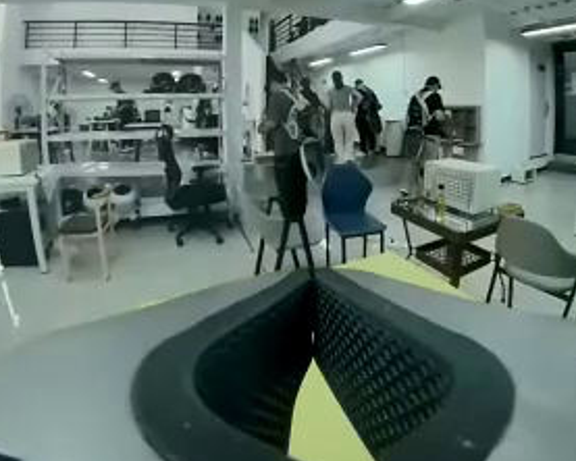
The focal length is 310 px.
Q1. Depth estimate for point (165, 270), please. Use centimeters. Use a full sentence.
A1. Point (165, 270) sits 317.9 cm from the camera.

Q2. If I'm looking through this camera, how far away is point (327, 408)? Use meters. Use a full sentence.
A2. Point (327, 408) sits 0.684 m from the camera.

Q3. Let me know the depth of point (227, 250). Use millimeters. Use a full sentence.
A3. Point (227, 250) appears at a camera distance of 3628 mm.

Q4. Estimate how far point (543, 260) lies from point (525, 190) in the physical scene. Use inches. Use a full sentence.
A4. The vector from point (525, 190) to point (543, 260) has a length of 187.6 in.

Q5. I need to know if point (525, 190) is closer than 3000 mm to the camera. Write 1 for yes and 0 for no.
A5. 0

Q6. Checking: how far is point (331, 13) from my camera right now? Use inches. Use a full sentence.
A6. Point (331, 13) sits 176.3 in from the camera.

